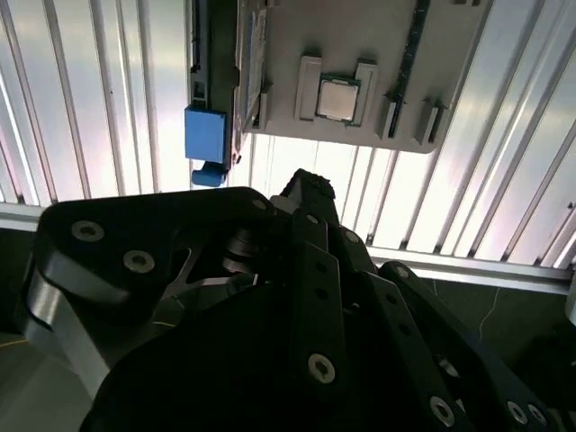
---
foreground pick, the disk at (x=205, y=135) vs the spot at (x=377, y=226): the disk at (x=205, y=135)
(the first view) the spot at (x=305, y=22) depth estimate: 29 centimetres
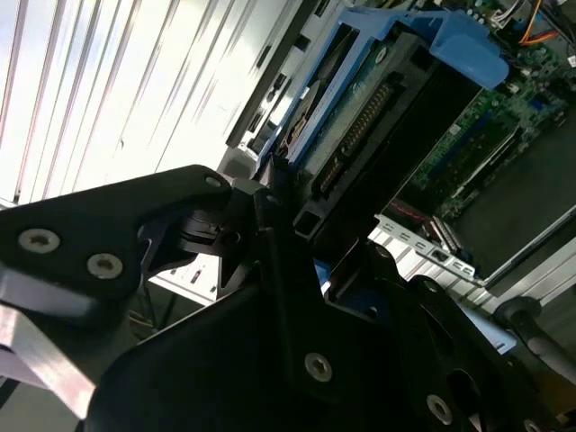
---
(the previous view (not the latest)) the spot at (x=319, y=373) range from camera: 6 centimetres
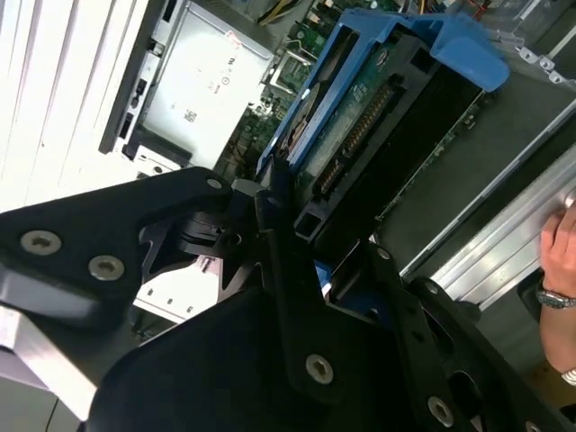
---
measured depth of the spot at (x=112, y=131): 32 centimetres
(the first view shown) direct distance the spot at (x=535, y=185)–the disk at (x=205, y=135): 35 centimetres
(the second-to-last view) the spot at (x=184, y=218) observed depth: 10 centimetres
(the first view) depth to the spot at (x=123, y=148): 36 centimetres
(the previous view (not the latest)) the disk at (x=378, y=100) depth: 11 centimetres
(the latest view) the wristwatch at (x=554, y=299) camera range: 59 centimetres
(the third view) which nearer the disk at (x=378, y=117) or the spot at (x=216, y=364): the spot at (x=216, y=364)
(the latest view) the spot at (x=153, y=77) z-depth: 30 centimetres
